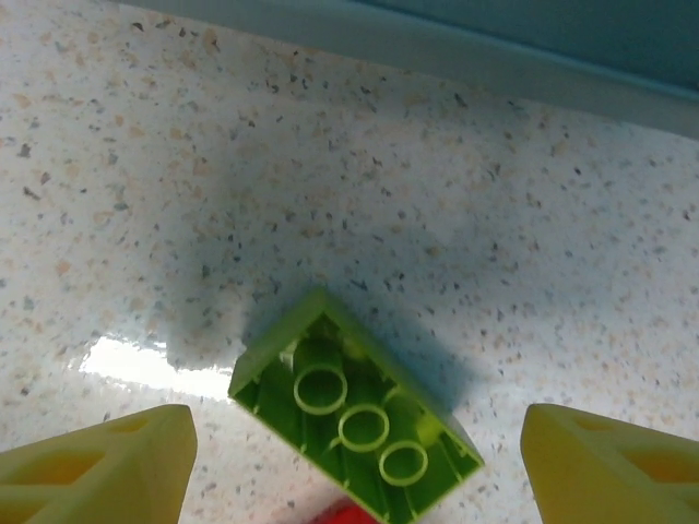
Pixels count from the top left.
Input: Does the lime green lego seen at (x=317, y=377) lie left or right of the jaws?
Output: It's left for the lime green lego seen at (x=317, y=377).
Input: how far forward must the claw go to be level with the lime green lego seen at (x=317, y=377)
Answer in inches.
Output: Roughly 0.7 in ahead of the tips.
